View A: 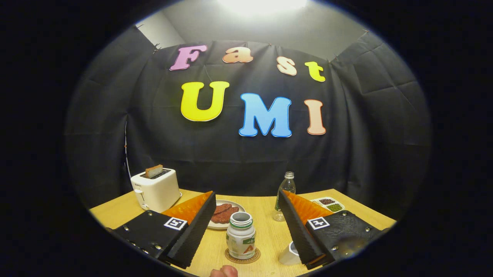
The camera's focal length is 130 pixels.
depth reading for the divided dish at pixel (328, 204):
0.421 m.
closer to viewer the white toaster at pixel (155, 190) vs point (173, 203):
The white toaster at pixel (155, 190).
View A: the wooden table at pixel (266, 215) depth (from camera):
0.398 m.
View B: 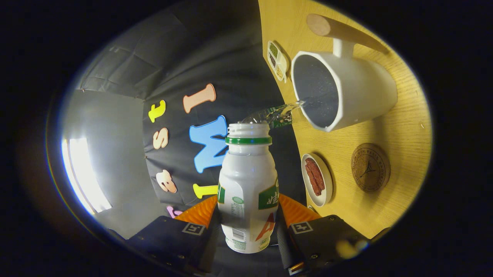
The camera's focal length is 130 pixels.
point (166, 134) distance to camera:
0.832 m.
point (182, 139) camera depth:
0.805 m.
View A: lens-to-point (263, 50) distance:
0.737 m.
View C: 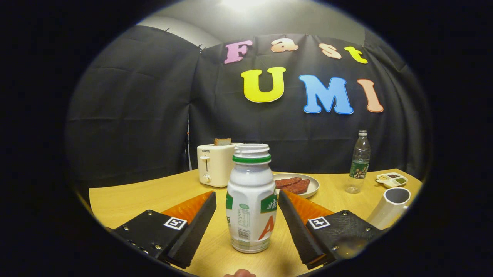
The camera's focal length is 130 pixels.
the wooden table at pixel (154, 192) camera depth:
0.276 m.
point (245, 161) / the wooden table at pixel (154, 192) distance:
0.369 m.
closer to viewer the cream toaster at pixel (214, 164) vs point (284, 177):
The cream toaster at pixel (214, 164).
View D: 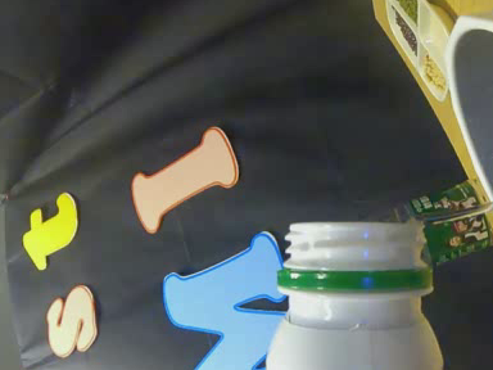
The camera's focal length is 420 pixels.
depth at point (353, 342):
0.085 m.
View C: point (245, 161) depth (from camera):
0.116 m.
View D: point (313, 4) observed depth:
0.850 m.
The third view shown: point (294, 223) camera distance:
0.080 m.
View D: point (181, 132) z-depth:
0.954 m.
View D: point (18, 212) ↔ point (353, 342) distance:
1.328 m.
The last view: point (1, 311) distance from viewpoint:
1.140 m.
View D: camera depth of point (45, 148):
1.115 m.
